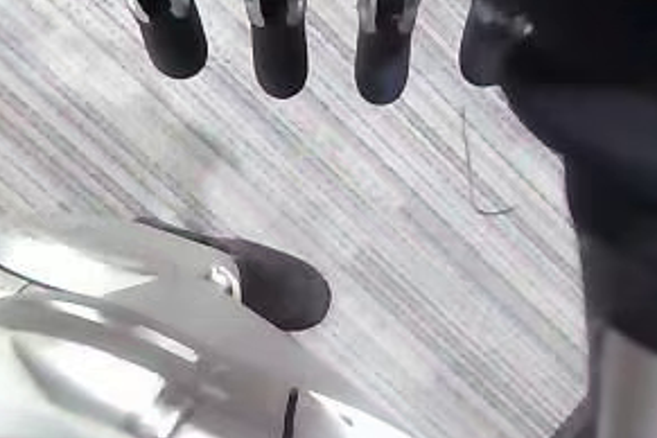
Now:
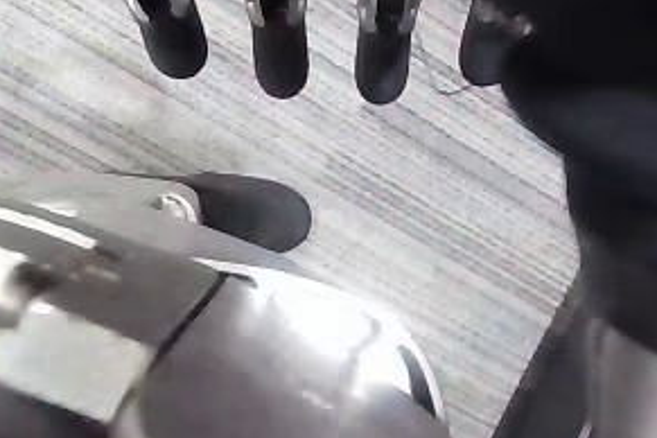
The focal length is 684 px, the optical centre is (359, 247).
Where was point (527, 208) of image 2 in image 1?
[537, 338]
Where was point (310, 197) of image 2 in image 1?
[331, 280]
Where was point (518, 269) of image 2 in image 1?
[516, 395]
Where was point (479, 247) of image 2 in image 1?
[484, 365]
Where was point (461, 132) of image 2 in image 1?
[491, 252]
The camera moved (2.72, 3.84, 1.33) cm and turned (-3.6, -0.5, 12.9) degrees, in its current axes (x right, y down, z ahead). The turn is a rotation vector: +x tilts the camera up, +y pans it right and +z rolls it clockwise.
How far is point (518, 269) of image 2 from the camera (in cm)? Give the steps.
Same point in image 1: (516, 395)
Lens distortion: small
Corrected for the turn = (516, 395) rotated by (3.6, 0.5, -12.9) degrees = (545, 312)
Disparity in y = 312 - 269 = 43 px
Pixels from centre = 312 - 247 = 65 px
Depth = (focal length * move down - pixels from centre * move ahead) / disparity = (684 * 3.84 - 65 * 1.33) / 43 = (2626.56 - 86.45) / 43 = 2540.11 / 43 = 59.1 cm
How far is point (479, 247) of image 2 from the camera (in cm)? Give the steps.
Same point in image 1: (484, 365)
Lens distortion: small
Corrected for the turn = (484, 365) rotated by (3.6, 0.5, -12.9) degrees = (507, 290)
Disparity in y = 290 - 247 = 43 px
Pixels from centre = 290 - 247 = 43 px
Depth = (focal length * move down - pixels from centre * move ahead) / disparity = (684 * 3.84 - 43 * 1.33) / 43 = (2626.56 - 57.19) / 43 = 2569.37 / 43 = 59.8 cm
